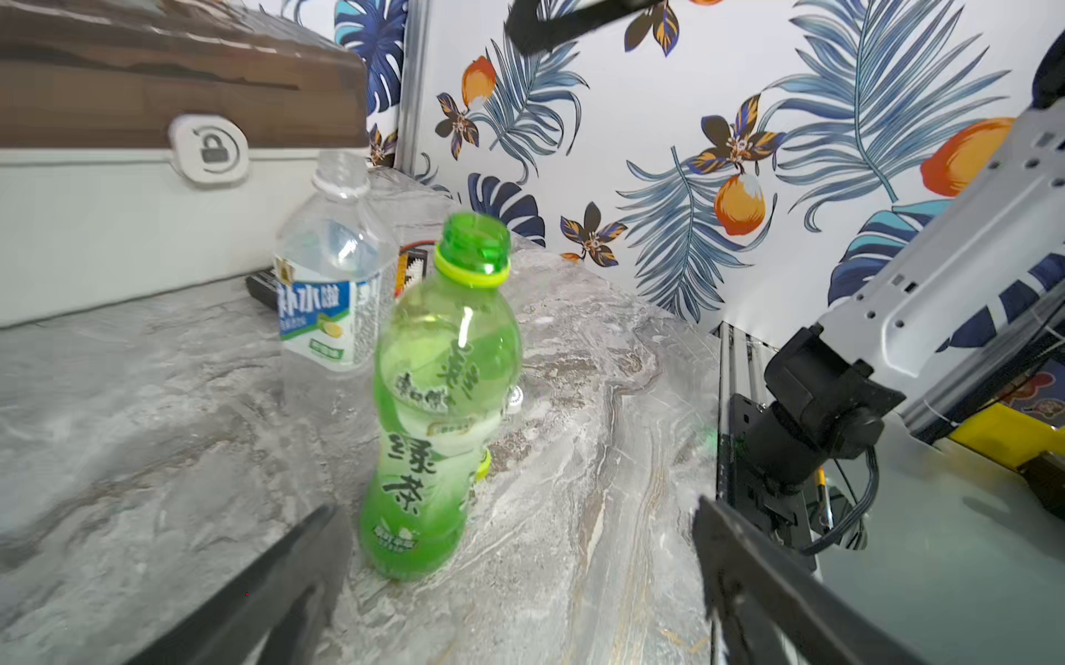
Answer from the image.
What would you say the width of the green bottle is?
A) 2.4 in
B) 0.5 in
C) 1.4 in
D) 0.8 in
A) 2.4 in

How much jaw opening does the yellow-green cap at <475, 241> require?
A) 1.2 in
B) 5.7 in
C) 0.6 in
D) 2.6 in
A) 1.2 in

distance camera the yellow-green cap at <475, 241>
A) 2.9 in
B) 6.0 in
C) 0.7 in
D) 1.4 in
B) 6.0 in

